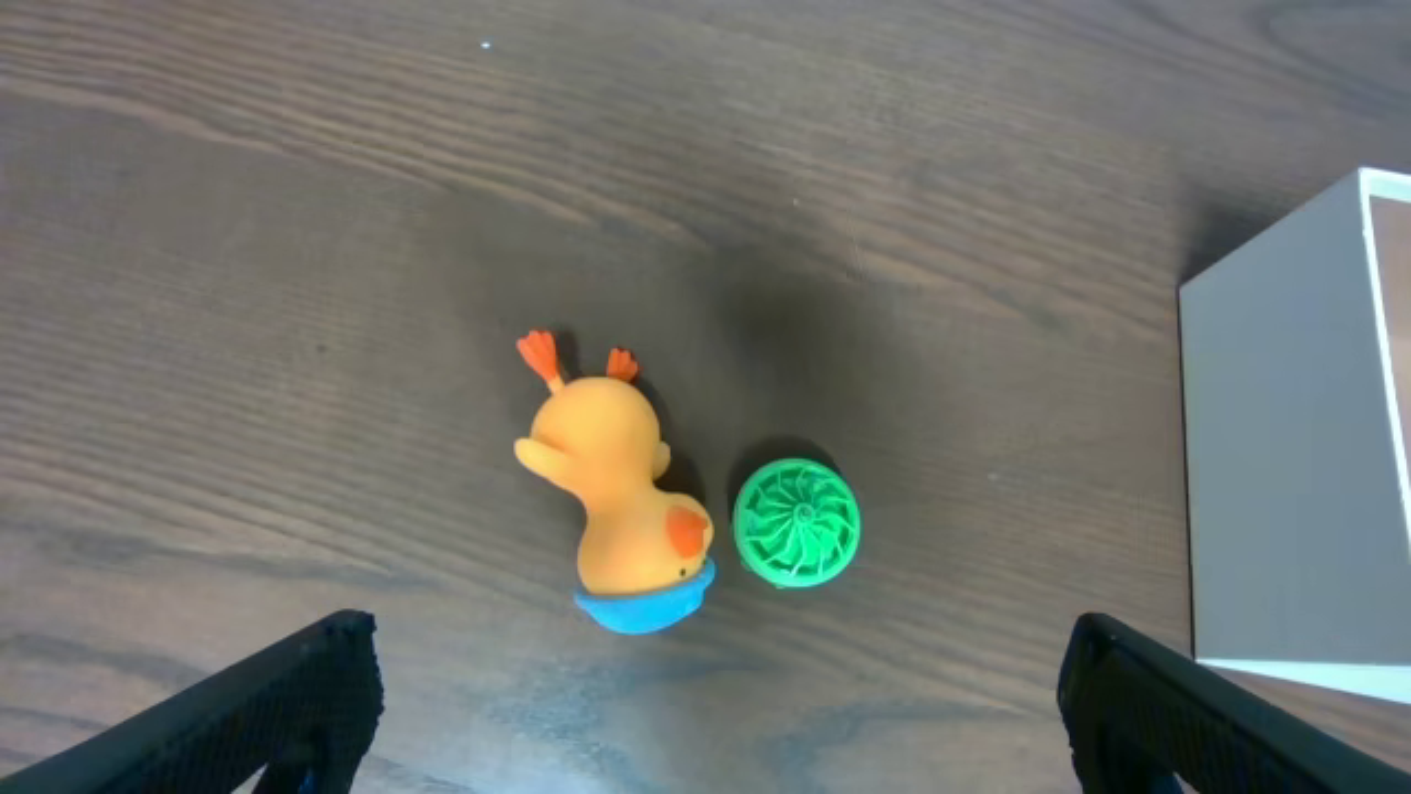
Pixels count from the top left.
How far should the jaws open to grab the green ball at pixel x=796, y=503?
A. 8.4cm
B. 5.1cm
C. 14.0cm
B
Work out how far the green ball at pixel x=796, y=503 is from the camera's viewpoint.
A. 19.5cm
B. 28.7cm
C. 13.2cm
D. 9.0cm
B
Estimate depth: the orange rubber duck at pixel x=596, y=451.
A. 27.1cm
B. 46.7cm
A
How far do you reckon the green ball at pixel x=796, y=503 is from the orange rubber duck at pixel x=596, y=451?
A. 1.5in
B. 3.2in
B
